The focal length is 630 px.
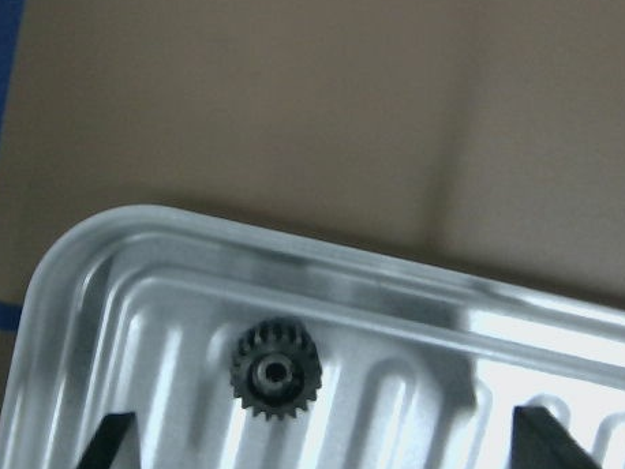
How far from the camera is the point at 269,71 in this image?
0.15m

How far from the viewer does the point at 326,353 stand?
6.15 inches

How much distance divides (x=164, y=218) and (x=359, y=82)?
5.7cm

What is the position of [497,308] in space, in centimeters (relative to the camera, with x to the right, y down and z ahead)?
(4.4, 1.8, 15.6)

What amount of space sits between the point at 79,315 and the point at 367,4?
0.334 feet

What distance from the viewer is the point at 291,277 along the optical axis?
0.495 ft

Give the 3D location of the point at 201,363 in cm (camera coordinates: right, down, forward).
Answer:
(-2.7, 3.1, 15.5)

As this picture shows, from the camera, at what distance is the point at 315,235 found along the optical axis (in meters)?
0.16

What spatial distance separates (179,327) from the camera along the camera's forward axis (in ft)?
0.50

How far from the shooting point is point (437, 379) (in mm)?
159

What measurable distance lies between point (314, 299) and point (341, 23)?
66 millimetres

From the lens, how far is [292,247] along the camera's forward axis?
0.15 meters

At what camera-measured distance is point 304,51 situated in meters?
0.15

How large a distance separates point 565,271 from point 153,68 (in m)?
0.11

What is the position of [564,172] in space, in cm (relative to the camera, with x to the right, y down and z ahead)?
(6.1, -1.5, 15.6)

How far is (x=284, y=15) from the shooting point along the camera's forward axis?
0.15m

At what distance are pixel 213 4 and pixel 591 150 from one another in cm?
9.8

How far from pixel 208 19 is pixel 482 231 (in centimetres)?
8.4
